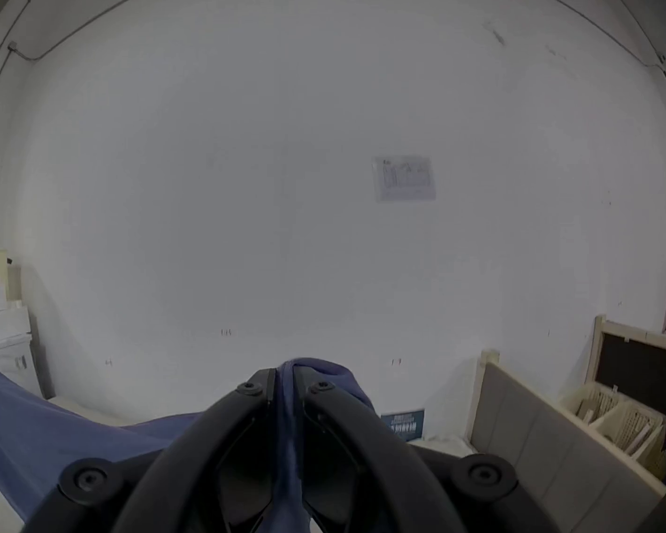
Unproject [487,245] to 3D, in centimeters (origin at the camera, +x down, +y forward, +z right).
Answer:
(-7.2, 91.1, 58.8)

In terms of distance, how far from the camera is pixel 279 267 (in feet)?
2.932

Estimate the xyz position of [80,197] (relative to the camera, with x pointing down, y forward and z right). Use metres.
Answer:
(-0.332, 0.859, -1.212)

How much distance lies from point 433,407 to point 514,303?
1.674 ft

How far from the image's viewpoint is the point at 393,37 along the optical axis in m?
0.876

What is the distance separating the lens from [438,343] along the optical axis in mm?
914

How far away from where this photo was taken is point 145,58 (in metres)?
0.847

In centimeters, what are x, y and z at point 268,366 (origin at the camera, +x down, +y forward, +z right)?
(36.5, 89.8, -22.4)

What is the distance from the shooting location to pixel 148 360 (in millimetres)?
886

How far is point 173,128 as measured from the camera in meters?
0.867

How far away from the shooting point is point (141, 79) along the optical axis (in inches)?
33.54

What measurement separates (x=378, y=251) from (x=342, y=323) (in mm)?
273

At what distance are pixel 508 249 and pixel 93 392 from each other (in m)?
2.015

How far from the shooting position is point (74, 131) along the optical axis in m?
0.845

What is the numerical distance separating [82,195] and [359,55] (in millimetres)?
1438

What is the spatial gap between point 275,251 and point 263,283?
0.396 ft

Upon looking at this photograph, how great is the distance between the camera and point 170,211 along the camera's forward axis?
0.877 m

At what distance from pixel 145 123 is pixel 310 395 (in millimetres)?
1312
